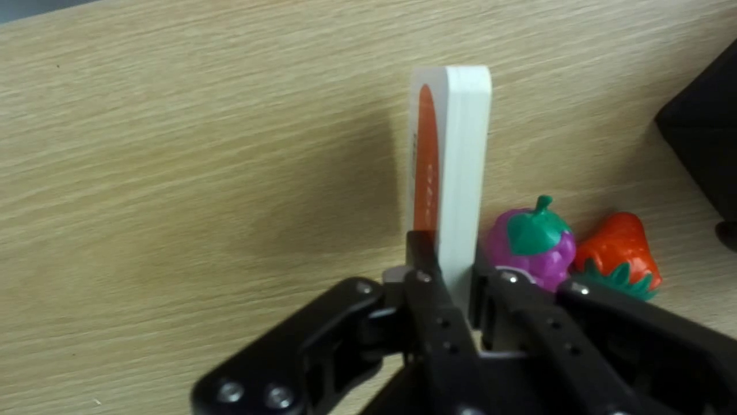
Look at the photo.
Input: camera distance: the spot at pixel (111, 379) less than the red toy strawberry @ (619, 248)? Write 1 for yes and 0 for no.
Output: 0
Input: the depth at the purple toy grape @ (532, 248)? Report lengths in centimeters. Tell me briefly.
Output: About 21.9 cm.
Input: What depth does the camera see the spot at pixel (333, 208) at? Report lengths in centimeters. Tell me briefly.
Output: Looks like 25.2 cm.
